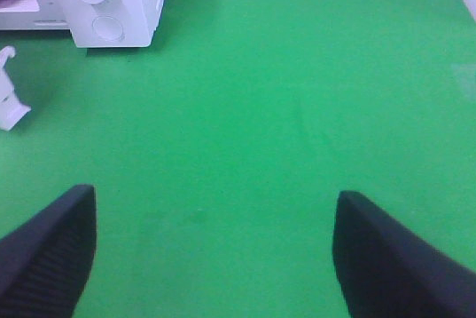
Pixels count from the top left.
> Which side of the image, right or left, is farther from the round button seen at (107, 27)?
right
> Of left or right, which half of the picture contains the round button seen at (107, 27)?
left
